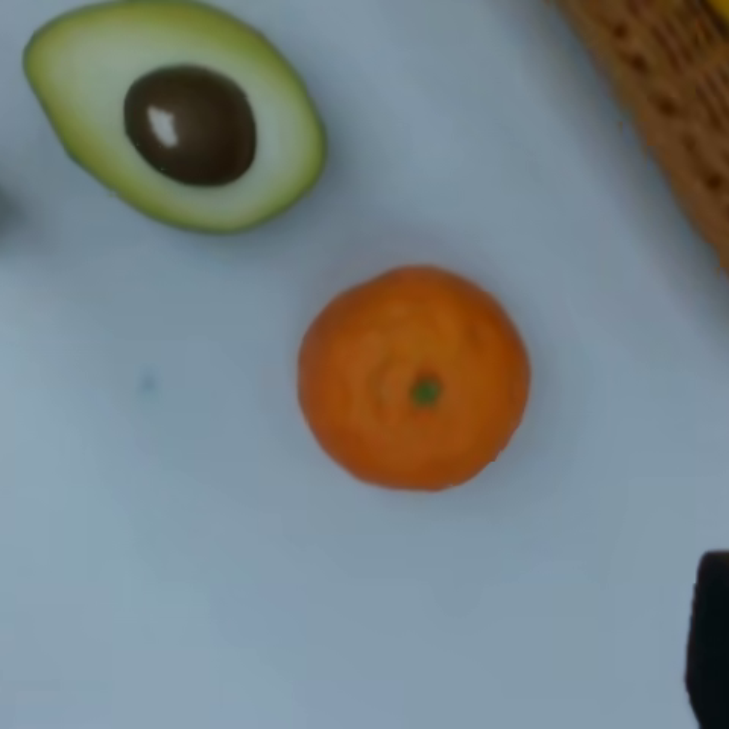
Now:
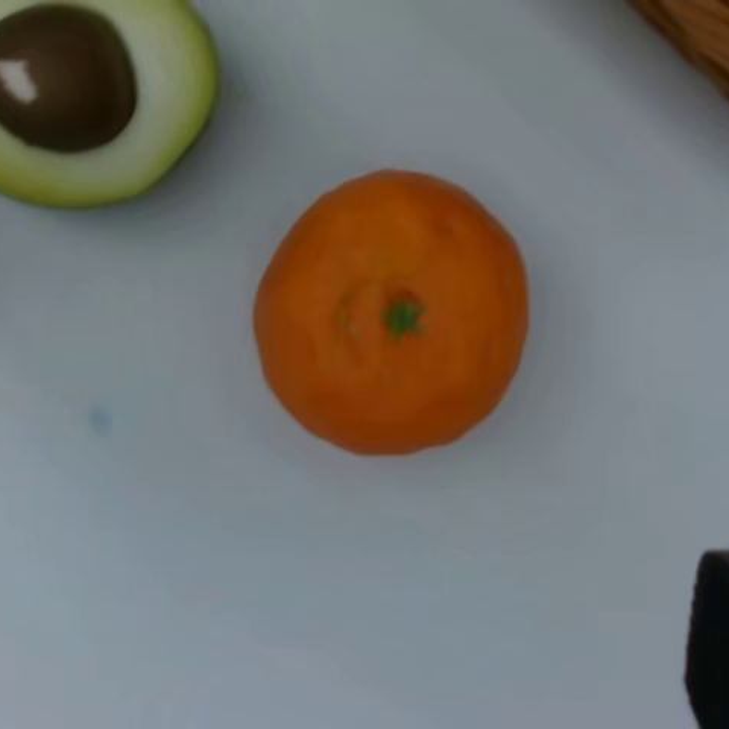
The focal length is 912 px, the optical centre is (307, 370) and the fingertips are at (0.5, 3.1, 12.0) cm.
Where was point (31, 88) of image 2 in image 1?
[173, 137]
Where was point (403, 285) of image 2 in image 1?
[431, 368]
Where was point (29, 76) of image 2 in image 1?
[174, 128]
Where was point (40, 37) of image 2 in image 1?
[187, 97]
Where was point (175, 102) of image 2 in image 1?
[283, 170]
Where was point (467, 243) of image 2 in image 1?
[489, 350]
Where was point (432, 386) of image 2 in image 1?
[432, 452]
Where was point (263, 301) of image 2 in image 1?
[313, 341]
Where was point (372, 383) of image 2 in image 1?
[390, 436]
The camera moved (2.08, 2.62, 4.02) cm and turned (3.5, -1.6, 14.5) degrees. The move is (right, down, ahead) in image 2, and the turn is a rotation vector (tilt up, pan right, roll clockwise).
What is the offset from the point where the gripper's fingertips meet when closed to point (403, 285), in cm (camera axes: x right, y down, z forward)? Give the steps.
In image 1: (431, 368)
Lens distortion: small
Corrected for the turn = (431, 368) rotated by (-3.5, 1.6, -14.5) degrees = (459, 389)
Parallax in y = 389 − 285 = 104 px
Pixels from centre = 389 − 370 = 19 px
Depth = (focal length × move down − pixels from centre × move ahead) / parallax = (912 × 2.62 − 19 × 4.02) / 104 = (2389.44 − 76.38) / 104 = 2313.06 / 104 = 22.2 cm
Right of the camera = (x − centre x) × depth / focal length = (403 − 307) × 22.2 / 912 = 2.3 cm
Down from the camera = (y − centre y) × depth / focal length = (285 − 370) × 22.2 / 912 = -2.1 cm
From the fingertips = (right, down, depth) − fingertips = (2.3, -2.1, 22.2) − (0.5, 3.1, 12.0) = (1.8, -5.2, 10.2) cm
Between the fingers? no
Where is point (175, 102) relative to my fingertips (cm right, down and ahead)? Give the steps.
In image 1: (283, 170)
Lens distortion: small
Corrected for the turn = (283, 170) rotated by (-3.5, 1.6, -14.5) degrees = (267, 236)
Parallax in y = 236 − 102 = 134 px
Pixels from centre = 236 − 370 = -134 px
Depth = (focal length × move down − pixels from centre × move ahead) / parallax = (912 × 2.62 − (-134) × 4.02) / 134 = (2389.44 − (-538.68)) / 134 = 2928.12 / 134 = 21.9 cm
Right of the camera = (x − centre x) × depth / focal length = (175 − 307) × 21.9 / 912 = -3.2 cm
Down from the camera = (y − centre y) × depth / focal length = (102 − 370) × 21.9 / 912 = -6.4 cm
From the fingertips = (right, down, depth) − fingertips = (-3.2, -6.4, 21.9) − (0.5, 3.1, 12.0) = (-3.7, -9.5, 9.9) cm
Between the fingers? no
